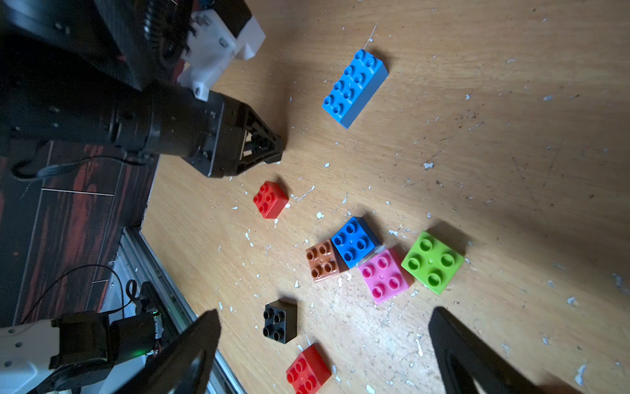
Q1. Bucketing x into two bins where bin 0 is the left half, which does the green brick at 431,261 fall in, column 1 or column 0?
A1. Column 1

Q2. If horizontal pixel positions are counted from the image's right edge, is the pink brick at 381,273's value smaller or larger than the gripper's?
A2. Smaller

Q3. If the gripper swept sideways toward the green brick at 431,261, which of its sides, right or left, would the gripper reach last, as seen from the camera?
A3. Right

